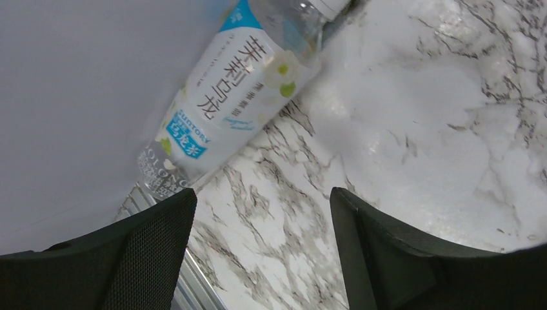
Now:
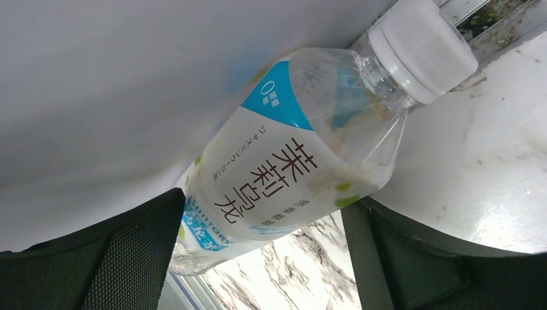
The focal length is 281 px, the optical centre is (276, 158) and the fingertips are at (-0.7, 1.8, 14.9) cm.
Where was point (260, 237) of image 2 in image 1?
[231, 132]
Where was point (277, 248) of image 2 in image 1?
[243, 180]
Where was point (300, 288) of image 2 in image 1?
[263, 214]
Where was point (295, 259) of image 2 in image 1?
[258, 186]
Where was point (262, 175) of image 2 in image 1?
[232, 69]
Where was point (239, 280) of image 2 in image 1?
[212, 225]
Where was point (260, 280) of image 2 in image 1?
[230, 219]
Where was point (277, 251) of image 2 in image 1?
[243, 183]
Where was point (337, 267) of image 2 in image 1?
[289, 182]
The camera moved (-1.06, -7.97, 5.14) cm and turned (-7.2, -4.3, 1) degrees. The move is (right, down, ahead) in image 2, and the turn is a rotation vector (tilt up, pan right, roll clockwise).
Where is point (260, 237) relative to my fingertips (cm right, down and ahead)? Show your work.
In image 1: (231, 132)
Lens distortion: small
With the camera's turn undone = (231, 132) rotated by (7.2, 4.3, -1) degrees = (251, 97)
Parallax in y = 97 - 237 = -140 px
Pixels from centre = 97 - 158 = -61 px
Depth = (focal length × move down - pixels from centre × move ahead) / parallax = (281 × (-7.97) - (-61) × 5.14) / (-140) = (-2239.57 - (-313.54)) / (-140) = -1926.03 / (-140) = 13.8 cm
Right of the camera = (x - centre x) × depth / focal length = (260 - 276) × 13.8 / 281 = -0.8 cm
Down from the camera = (y - centre y) × depth / focal length = (237 - 158) × 13.8 / 281 = 3.9 cm
From the fingertips = (right, down, depth) - fingertips = (-0.8, 3.9, 13.8) - (-0.7, 1.8, 14.9) = (-0.1, 2.1, -1.1) cm
If I closed now, would that point be between the fingertips? yes
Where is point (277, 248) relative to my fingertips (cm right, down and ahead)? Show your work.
In image 1: (243, 180)
Lens distortion: small
With the camera's turn undone = (243, 180) rotated by (7.2, 4.3, -1) degrees = (264, 145)
Parallax in y = 145 - 248 = -103 px
Pixels from centre = 145 - 158 = -13 px
Depth = (focal length × move down - pixels from centre × move ahead) / parallax = (281 × (-7.97) - (-13) × 5.14) / (-103) = (-2239.57 - (-66.82)) / (-103) = -2172.75 / (-103) = 21.1 cm
Right of the camera = (x - centre x) × depth / focal length = (277 - 276) × 21.1 / 281 = 0.1 cm
Down from the camera = (y - centre y) × depth / focal length = (248 - 158) × 21.1 / 281 = 6.8 cm
From the fingertips = (right, down, depth) - fingertips = (0.1, 6.8, 21.1) - (-0.7, 1.8, 14.9) = (0.8, 5.0, 6.2) cm
If I closed now, would that point be between the fingertips? no
